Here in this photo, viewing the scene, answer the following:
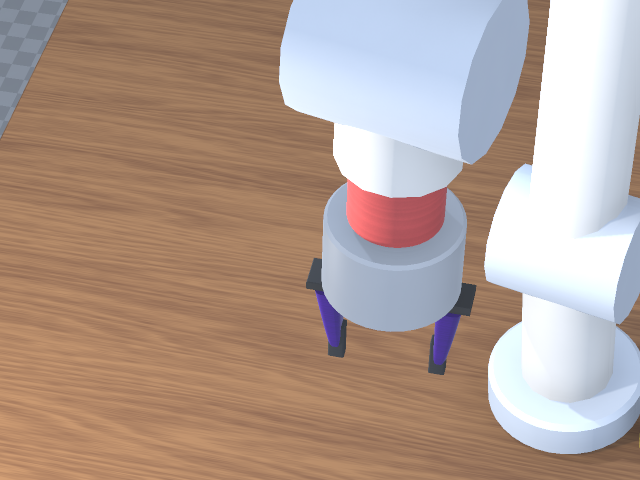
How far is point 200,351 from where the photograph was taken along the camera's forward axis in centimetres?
186.8

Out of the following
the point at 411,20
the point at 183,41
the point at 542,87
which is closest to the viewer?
the point at 411,20

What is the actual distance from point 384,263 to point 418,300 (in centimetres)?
3.3

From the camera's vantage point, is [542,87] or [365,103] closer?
[365,103]

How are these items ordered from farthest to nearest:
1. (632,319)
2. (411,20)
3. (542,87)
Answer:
(632,319) → (542,87) → (411,20)

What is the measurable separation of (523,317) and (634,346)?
113 mm

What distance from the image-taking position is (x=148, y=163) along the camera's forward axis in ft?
6.609

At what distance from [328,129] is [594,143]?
47.2 cm

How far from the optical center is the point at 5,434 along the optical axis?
1820 mm

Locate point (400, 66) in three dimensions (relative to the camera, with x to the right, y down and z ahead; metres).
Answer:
(0.039, -0.085, 1.153)

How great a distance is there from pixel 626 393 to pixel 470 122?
65.1 cm

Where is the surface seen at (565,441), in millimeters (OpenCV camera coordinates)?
(184, 151, 1765)

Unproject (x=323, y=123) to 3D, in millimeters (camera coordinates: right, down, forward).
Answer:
(3, -101, 2038)

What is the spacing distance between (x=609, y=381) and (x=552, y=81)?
29.8 cm

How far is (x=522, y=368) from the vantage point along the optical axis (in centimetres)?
178.4

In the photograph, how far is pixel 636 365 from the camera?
70.54 inches

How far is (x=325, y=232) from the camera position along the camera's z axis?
127.6 cm

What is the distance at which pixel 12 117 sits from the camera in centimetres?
206.1

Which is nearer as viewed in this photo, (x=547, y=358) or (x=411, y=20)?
(x=411, y=20)

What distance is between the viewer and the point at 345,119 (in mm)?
1189

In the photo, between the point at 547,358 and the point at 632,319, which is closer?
the point at 547,358

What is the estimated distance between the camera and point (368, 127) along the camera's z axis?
3.891ft

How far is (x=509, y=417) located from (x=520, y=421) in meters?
0.012
